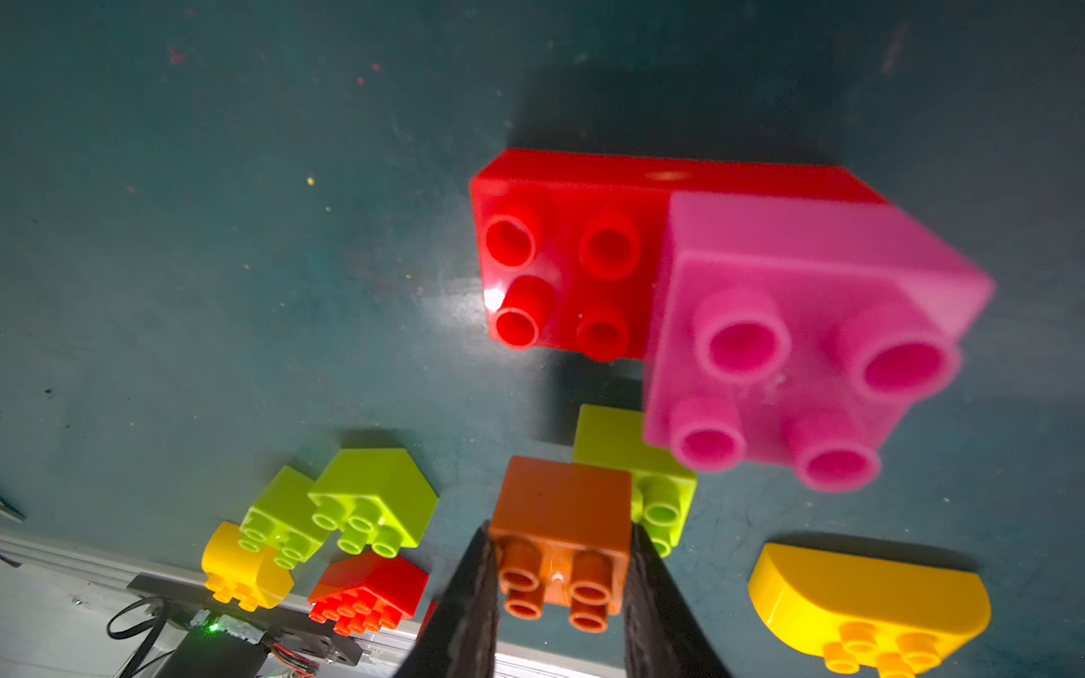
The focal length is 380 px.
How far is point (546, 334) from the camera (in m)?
0.076
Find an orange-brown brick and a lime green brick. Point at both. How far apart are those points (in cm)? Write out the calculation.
Orange-brown brick: pixel (559, 526), depth ≈ 8.3 cm
Lime green brick: pixel (608, 446), depth ≈ 10.0 cm
Gap across the image ≈ 1.8 cm
Depth gap = 10.0 - 8.3 = 1.7 cm
Straight-line distance = sqrt(gap across the image^2 + depth gap^2) = sqrt(1.8^2 + 1.7^2) = 2.5 cm
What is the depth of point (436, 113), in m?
0.077
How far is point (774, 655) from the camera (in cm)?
18.3
